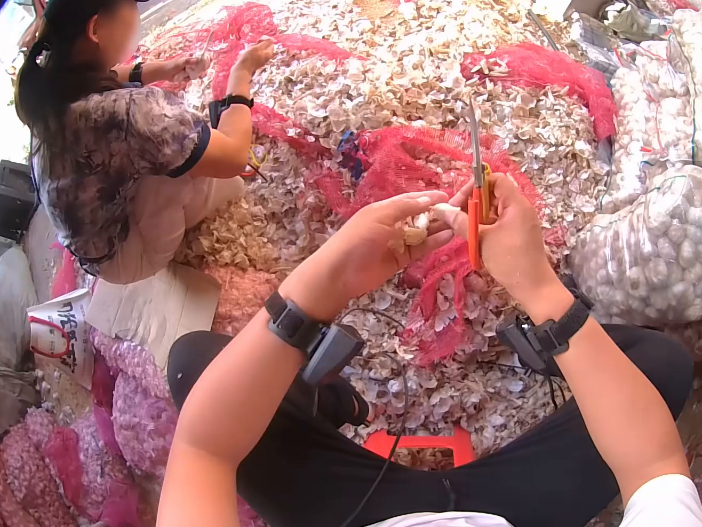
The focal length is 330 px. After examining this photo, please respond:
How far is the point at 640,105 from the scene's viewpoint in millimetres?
612

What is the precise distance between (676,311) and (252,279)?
935mm

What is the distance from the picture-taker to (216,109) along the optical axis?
0.623 m

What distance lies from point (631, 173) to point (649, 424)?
760 mm

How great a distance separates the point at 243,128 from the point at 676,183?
2.697 ft

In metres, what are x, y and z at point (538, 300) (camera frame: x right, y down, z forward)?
(0.171, 0.032, 0.265)

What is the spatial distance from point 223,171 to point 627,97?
1.139m

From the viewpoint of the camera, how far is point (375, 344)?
2.516ft

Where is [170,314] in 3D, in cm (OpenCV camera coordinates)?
(-49.7, 12.1, 79.1)

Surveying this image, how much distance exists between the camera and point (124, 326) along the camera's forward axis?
78.1 centimetres

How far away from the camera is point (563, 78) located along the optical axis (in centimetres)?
77.1

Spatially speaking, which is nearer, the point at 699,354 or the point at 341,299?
the point at 341,299

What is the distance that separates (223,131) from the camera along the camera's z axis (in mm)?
597

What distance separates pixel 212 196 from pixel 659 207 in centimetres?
94.9

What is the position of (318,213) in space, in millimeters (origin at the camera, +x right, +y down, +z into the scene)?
(-86, -128, 838)

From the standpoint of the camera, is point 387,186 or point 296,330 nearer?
point 296,330

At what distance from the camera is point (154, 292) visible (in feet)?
2.712

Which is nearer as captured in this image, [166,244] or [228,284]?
[166,244]

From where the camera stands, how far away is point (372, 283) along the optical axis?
35.7 centimetres

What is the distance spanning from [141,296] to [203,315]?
27.7 centimetres

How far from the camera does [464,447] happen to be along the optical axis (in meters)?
0.673
